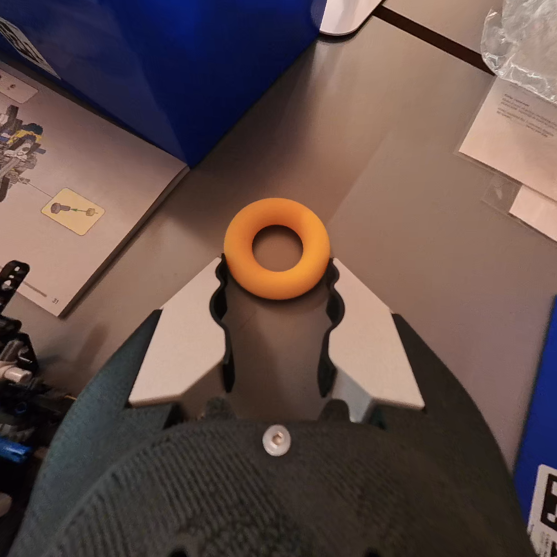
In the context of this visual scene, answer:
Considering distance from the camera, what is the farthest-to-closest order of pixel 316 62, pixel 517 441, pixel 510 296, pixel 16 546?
1. pixel 316 62
2. pixel 510 296
3. pixel 517 441
4. pixel 16 546

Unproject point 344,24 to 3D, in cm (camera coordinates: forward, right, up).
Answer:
(22.4, 6.3, 24.3)

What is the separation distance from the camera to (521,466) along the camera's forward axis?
130mm

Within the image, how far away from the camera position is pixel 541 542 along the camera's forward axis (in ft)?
0.352

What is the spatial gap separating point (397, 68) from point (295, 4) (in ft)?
0.371

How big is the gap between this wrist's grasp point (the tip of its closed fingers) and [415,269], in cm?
9.7

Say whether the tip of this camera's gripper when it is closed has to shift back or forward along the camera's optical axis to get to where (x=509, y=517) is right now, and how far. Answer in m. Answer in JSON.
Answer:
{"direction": "back", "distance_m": 0.110}

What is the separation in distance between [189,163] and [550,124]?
12.42 inches

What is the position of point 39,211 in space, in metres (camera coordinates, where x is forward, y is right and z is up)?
(0.154, -0.157, 0.044)

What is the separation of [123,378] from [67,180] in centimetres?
16.9

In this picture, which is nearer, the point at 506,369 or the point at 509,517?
the point at 509,517

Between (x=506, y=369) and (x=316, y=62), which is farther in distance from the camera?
(x=316, y=62)

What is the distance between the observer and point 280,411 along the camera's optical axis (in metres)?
0.134

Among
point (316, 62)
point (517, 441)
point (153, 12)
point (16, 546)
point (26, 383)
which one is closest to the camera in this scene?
point (16, 546)

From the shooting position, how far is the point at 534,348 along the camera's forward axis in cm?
15.3

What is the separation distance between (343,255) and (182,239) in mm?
112

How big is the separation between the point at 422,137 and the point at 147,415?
0.257m

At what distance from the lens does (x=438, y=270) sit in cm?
16.5

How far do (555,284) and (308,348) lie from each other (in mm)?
185

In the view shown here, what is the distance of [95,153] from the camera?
0.168m

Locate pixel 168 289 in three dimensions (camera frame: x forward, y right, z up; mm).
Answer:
(149, -70, -7)

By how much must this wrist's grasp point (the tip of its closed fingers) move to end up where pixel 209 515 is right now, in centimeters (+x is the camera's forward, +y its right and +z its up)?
(-11.2, -1.2, -5.5)

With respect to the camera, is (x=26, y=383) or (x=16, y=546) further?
(x=26, y=383)

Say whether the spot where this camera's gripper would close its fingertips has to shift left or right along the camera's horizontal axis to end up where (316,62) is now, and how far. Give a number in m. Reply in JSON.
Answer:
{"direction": "right", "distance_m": 0.035}

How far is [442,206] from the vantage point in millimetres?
179

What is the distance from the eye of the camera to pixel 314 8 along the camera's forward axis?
186 mm

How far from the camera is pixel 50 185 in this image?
15.9 cm
